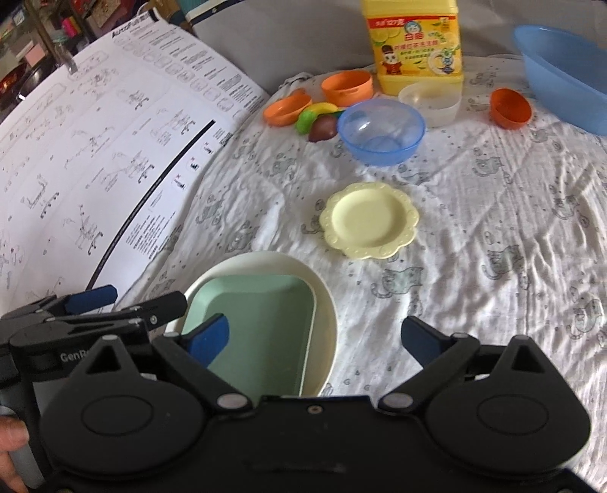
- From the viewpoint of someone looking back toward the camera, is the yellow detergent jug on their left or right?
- left
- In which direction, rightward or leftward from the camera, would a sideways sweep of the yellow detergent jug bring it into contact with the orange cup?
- rightward
